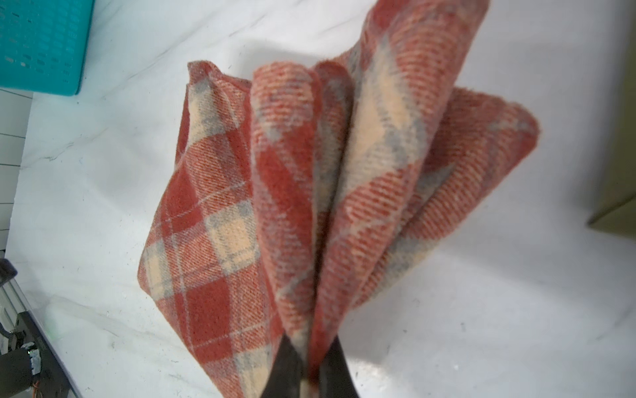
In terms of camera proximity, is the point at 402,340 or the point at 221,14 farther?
the point at 221,14

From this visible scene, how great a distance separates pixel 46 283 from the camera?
386 mm

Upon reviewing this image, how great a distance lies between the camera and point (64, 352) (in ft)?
1.163

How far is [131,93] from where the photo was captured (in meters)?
0.292

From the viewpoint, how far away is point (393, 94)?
0.221ft

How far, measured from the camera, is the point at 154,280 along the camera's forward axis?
0.198 metres

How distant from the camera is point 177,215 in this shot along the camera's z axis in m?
0.185

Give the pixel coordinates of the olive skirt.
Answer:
(619, 172)

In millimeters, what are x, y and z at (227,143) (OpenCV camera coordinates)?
(-61, -37, 165)

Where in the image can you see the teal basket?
[41,45]

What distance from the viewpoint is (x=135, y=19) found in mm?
292

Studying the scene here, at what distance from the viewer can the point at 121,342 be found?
28.8 cm

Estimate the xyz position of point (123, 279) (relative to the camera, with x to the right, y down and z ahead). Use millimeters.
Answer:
(-244, 101, 291)

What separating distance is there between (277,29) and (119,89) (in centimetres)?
25.3

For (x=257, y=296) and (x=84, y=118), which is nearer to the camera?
(x=257, y=296)

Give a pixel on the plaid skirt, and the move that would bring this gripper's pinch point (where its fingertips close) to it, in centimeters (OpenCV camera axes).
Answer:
(213, 240), offset (-7.2, -1.9, 7.5)

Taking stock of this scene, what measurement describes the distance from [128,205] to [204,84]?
0.215 m

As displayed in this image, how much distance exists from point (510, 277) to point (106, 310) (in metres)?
0.445

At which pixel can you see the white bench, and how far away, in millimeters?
(482, 326), 134 millimeters

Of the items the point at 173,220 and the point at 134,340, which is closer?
the point at 173,220

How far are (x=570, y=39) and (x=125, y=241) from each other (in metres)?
0.441
